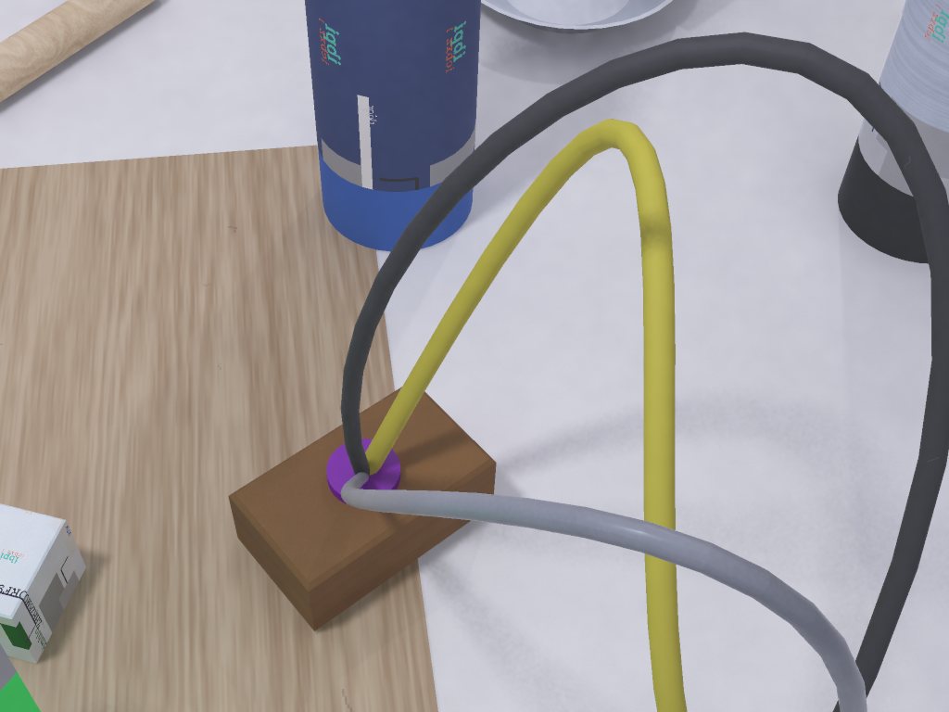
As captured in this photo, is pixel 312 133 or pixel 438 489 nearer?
pixel 438 489

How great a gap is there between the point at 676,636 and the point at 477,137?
15.52 inches

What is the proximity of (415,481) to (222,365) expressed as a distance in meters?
0.127

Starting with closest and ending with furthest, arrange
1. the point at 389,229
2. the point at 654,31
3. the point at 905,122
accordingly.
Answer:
the point at 905,122, the point at 389,229, the point at 654,31

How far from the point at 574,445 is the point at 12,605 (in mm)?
234

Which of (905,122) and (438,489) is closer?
(905,122)

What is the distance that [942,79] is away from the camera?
0.535 meters

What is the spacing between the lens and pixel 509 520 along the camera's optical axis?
194mm

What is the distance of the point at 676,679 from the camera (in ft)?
1.052

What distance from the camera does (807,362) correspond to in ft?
1.869

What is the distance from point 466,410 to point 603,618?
114 mm

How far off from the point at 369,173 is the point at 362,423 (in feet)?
0.431

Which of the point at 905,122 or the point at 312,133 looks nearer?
the point at 905,122

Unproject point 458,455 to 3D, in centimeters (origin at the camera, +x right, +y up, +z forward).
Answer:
(-0.6, -3.9, 48.7)

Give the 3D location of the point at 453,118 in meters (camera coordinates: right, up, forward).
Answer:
(-0.009, 0.107, 0.554)

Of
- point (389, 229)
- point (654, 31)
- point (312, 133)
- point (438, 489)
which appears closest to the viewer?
point (438, 489)

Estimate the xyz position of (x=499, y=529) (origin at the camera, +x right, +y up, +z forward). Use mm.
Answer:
(10, -71, 508)

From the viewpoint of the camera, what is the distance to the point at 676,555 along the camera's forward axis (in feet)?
0.574

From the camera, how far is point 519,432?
0.539 meters

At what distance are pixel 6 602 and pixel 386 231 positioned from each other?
0.247 meters

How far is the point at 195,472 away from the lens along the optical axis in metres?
0.520

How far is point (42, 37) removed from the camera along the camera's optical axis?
66.3cm

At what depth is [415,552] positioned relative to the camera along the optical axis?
1.608 ft
